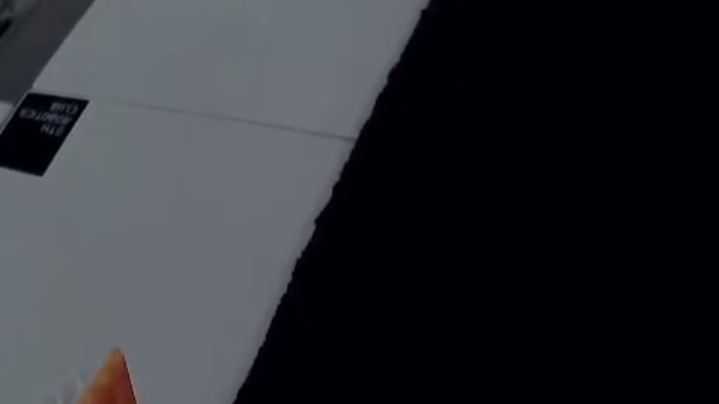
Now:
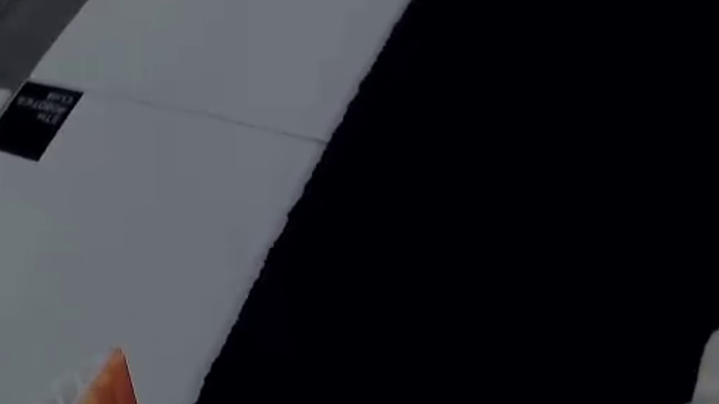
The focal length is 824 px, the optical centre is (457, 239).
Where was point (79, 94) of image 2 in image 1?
[84, 102]
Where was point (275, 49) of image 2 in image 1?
[293, 43]
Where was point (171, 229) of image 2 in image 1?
[188, 242]
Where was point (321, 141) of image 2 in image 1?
[349, 139]
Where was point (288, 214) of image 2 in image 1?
[316, 220]
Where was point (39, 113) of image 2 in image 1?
[42, 125]
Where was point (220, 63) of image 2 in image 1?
[235, 60]
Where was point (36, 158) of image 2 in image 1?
[40, 172]
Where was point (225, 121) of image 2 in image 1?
[242, 122]
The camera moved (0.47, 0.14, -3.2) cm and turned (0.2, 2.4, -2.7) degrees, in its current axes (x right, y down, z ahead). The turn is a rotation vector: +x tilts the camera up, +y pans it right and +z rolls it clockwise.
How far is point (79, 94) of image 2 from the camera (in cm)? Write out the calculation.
Match in image 1: (84, 102)
Lens distortion: too large to triangulate
Estimated depth ≈ 39.6 cm
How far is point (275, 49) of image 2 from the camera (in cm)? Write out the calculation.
Match in image 1: (293, 43)
Lens distortion: too large to triangulate
Estimated depth ≈ 40.7 cm
